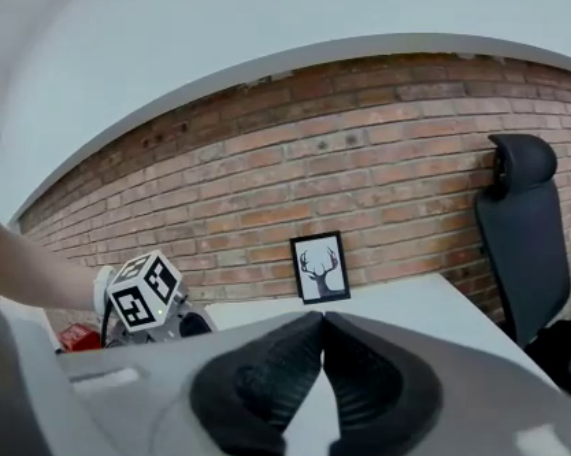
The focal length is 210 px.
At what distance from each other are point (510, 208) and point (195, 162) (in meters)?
0.94

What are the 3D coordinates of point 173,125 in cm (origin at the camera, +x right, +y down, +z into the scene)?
(-41.2, -35.3, 66.1)

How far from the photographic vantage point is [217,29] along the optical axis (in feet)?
1.37

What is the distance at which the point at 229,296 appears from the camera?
0.73 meters

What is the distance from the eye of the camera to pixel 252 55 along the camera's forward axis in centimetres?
41.6

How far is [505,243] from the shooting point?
319 mm

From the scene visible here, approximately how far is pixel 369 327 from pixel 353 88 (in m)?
0.63

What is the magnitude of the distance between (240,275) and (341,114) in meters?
0.61

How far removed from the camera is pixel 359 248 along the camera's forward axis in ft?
1.94

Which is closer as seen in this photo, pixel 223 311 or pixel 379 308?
pixel 379 308

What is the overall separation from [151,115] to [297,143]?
0.51 meters

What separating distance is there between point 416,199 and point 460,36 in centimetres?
48.2

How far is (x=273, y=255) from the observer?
2.169 ft

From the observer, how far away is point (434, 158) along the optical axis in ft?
1.58

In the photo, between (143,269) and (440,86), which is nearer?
(143,269)

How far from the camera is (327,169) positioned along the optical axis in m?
0.57

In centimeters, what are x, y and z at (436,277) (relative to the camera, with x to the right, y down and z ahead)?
(45.4, 16.3, 52.5)

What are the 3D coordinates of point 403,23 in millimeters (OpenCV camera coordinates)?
(262, -494, 307)

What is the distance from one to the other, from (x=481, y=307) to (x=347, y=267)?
21.36 inches

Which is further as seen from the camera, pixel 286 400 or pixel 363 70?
pixel 363 70

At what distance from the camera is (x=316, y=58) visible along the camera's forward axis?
1.432 ft

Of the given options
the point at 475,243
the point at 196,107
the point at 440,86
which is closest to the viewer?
the point at 440,86

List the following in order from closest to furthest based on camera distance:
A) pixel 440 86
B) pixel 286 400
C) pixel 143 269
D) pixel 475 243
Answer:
pixel 286 400 < pixel 143 269 < pixel 440 86 < pixel 475 243
